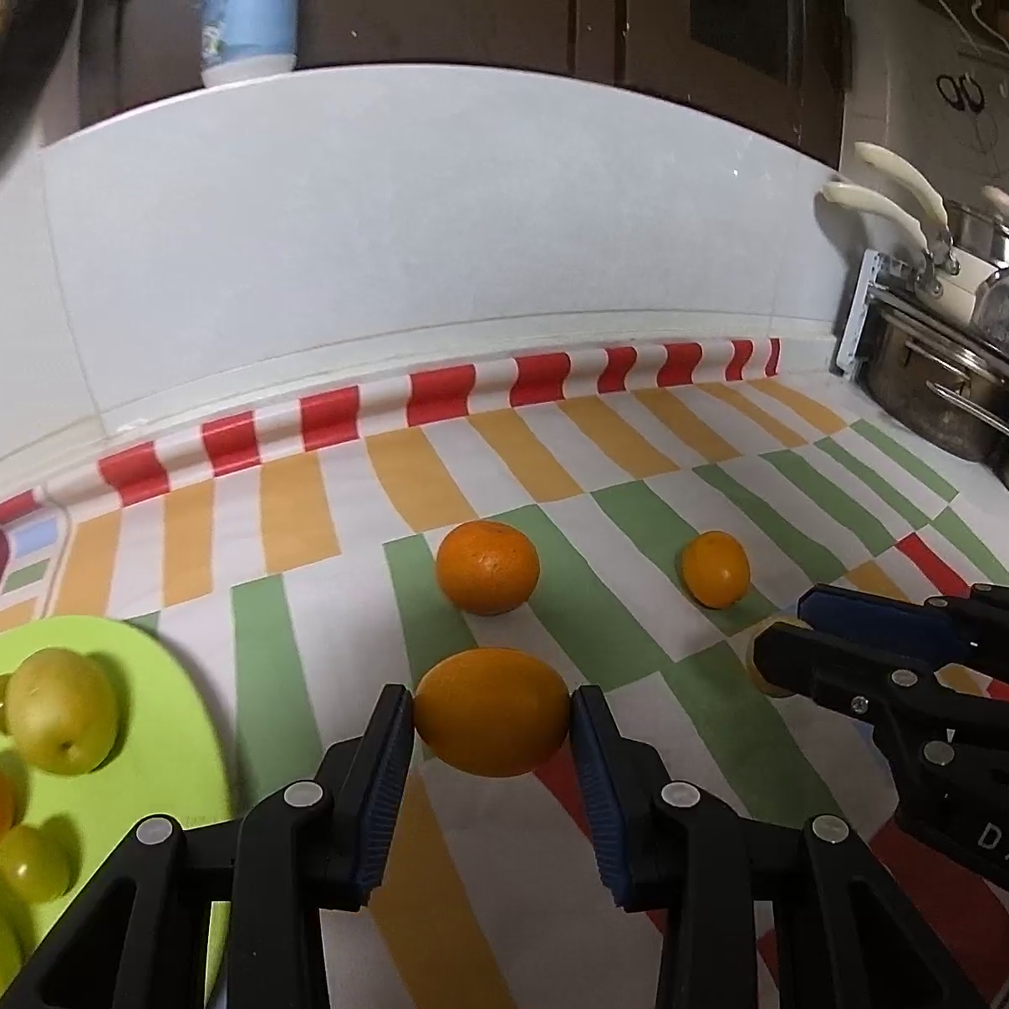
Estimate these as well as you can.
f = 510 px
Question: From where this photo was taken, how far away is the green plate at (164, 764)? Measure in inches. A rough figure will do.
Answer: Depth: 6 in.

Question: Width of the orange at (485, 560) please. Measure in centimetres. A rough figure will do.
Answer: 4 cm

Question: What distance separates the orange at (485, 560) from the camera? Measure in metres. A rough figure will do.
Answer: 0.20 m or so.

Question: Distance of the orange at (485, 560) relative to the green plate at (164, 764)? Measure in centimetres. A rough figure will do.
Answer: Estimated: 15 cm.

